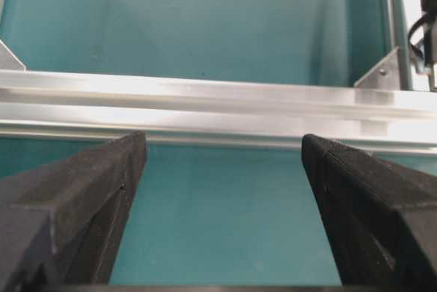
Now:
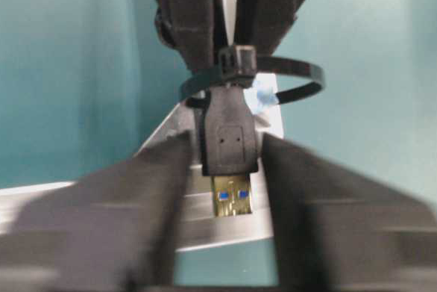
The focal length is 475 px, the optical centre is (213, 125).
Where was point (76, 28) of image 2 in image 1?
[312, 11]
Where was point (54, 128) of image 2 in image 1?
[295, 68]
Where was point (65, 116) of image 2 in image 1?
[302, 62]
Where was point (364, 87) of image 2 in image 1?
out of view
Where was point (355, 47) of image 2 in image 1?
out of view
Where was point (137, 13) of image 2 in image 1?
[352, 7]
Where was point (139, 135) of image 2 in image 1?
[349, 81]
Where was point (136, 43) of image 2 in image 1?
[350, 24]
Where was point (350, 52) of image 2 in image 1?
out of view
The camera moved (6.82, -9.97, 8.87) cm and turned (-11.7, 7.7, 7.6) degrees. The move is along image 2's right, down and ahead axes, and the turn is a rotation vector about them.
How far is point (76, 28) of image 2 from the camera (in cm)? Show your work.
Same point in image 1: (312, 11)
Lens distortion: small
With the camera's turn undone = (312, 11) rotated by (11.7, -7.7, -7.6) degrees = (228, -104)
Shift in x = 228 - 76 = 152 px
Pixels from centre = 228 - 213 = 15 px
Depth = (focal length * move right - pixels from centre * move ahead) / shift = (475 * 6.82 - 15 * 8.87) / 152 = (3239.5 - 133.05) / 152 = 3106.45 / 152 = 20.4 cm
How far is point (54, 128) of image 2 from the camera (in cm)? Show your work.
Same point in image 1: (295, 68)
Lens distortion: small
With the camera's turn undone = (295, 68) rotated by (11.7, -7.7, -7.6) degrees = (218, -39)
Shift in y = -39 - 128 = -167 px
Pixels from centre = -39 - 125 = -164 px
Depth = (focal length * move down - pixels from centre * move ahead) / shift = (475 * (-9.97) - (-164) * 8.87) / (-167) = (-4735.75 - (-1454.68)) / (-167) = -3281.07 / (-167) = 19.6 cm
